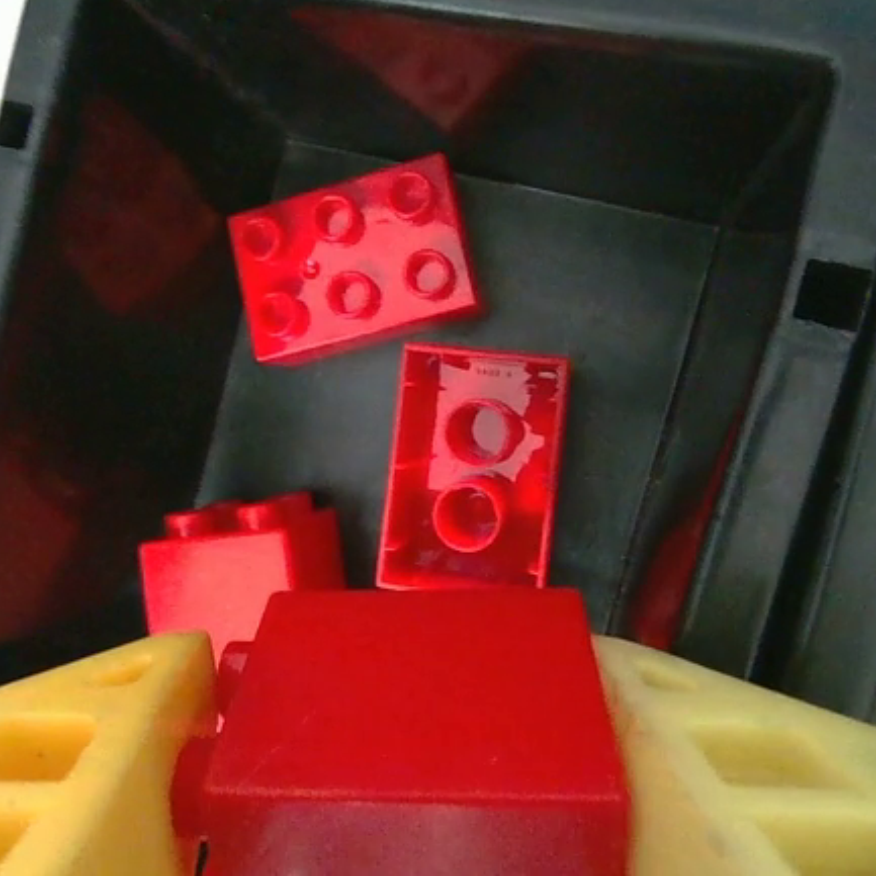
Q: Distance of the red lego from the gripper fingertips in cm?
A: 2.2
